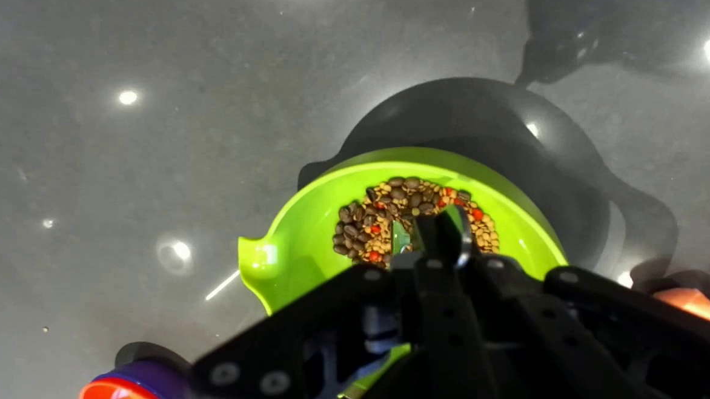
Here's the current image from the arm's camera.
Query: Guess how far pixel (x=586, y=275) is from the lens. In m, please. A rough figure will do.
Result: roughly 0.12 metres
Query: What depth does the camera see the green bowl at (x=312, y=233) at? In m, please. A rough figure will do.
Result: roughly 0.34 metres
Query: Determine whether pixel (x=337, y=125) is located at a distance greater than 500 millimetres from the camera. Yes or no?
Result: no
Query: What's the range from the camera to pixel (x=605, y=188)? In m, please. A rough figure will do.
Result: roughly 0.28 metres
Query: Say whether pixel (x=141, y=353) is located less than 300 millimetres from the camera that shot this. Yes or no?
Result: no
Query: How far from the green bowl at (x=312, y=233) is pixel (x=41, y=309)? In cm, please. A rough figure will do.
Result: roughly 43 centimetres
